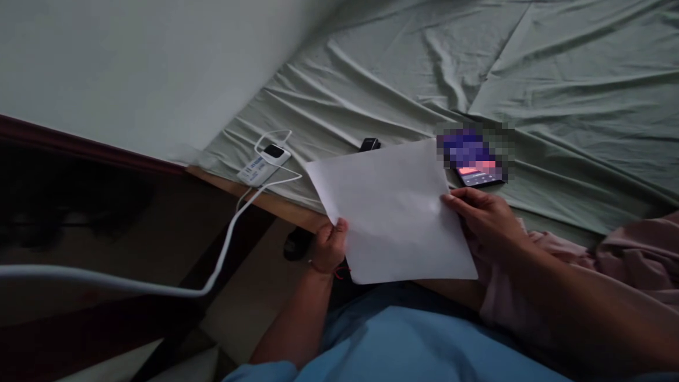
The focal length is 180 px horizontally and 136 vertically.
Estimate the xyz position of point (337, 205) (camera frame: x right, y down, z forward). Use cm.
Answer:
(-0.2, 3.3, 31.3)

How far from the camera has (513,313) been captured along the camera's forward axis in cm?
22.1

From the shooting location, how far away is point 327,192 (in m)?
0.307

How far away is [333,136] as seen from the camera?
1.587 feet

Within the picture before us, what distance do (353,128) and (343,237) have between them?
0.347 metres

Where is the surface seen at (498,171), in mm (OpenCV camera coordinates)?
(289, -47, 287)

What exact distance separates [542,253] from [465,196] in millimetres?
129

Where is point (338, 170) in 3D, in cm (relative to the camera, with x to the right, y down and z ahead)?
(0.1, -4.4, 29.5)

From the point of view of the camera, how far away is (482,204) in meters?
0.234

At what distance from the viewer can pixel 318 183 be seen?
0.992ft

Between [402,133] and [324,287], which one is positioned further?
[402,133]

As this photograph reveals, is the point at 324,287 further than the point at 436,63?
No

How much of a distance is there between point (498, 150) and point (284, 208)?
1.561 feet

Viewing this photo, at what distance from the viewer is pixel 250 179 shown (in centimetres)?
50.6

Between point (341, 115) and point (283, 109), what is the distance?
21.8cm

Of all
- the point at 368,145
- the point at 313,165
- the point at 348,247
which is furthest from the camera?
the point at 368,145

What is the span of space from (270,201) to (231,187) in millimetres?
184

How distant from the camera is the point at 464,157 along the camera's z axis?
0.323 meters

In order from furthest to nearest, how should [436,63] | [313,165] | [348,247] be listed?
[436,63], [348,247], [313,165]

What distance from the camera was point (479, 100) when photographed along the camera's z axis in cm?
35.1

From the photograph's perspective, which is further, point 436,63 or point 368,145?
point 436,63

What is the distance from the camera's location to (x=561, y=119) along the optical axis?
10.87 inches

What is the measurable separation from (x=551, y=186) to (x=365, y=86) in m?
0.532
